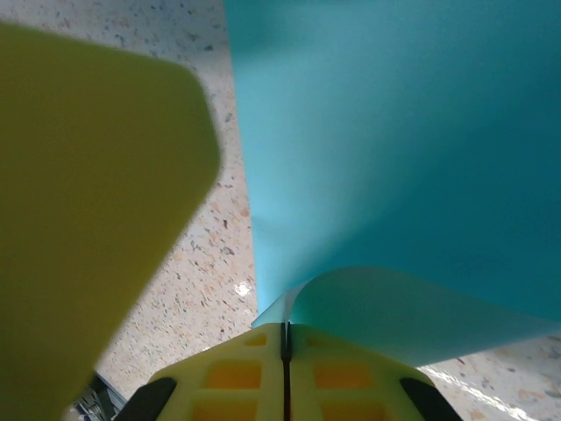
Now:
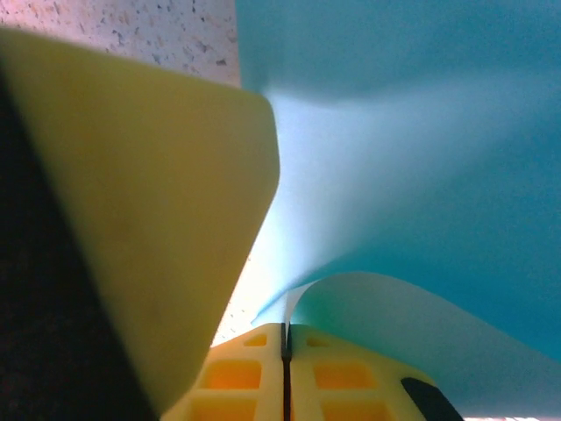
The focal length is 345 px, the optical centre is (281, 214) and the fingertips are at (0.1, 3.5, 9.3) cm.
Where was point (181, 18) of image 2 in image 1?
[172, 15]
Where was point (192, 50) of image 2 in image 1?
[183, 41]
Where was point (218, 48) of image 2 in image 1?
[205, 36]
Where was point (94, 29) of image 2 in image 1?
[99, 36]
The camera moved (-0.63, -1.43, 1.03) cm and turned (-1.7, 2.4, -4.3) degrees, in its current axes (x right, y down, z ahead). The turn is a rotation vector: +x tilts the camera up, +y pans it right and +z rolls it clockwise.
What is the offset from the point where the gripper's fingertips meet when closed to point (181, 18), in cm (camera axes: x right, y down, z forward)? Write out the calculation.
Match in image 1: (172, 15)
Lens distortion: small
Without the rotation = (172, 15) rotated by (1.7, -2.4, 4.3) degrees = (170, -10)
Disparity in y = -10 - 18 = -28 px
Pixels from centre = -10 - 214 = -224 px
Depth = (focal length * move down - pixels from centre * move ahead) / disparity = (345 * (-1.43) - (-224) * 1.03) / (-28) = (-493.35 - (-230.72)) / (-28) = -262.63 / (-28) = 9.4 cm
Right of the camera = (x - centre x) * depth / focal length = (181 - 281) * 9.4 / 345 = -2.7 cm
Down from the camera = (y - centre y) * depth / focal length = (18 - 214) * 9.4 / 345 = -5.3 cm
Offset = (right, down, depth) - fingertips = (-2.7, -5.3, 9.4) - (0.1, 3.5, 9.3) = (-2.8, -8.8, 0.1) cm
Would closing now pinch that exact spot? no
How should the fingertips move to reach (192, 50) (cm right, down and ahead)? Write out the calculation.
Match in image 1: (183, 41)
Lens distortion: small
Without the rotation = (183, 41) rotated by (1.7, -2.4, 4.3) degrees = (180, 18)
Disparity in y = 18 - 50 = -32 px
Pixels from centre = 18 - 214 = -196 px
Depth = (focal length * move down - pixels from centre * move ahead) / disparity = (345 * (-1.43) - (-196) * 1.03) / (-32) = (-493.35 - (-201.88)) / (-32) = -291.47 / (-32) = 9.1 cm
Right of the camera = (x - centre x) * depth / focal length = (192 - 281) * 9.1 / 345 = -2.3 cm
Down from the camera = (y - centre y) * depth / focal length = (50 - 214) * 9.1 / 345 = -4.3 cm
Offset = (right, down, depth) - fingertips = (-2.3, -4.3, 9.1) - (0.1, 3.5, 9.3) = (-2.4, -7.8, -0.2) cm
Would closing now pinch that exact spot? no
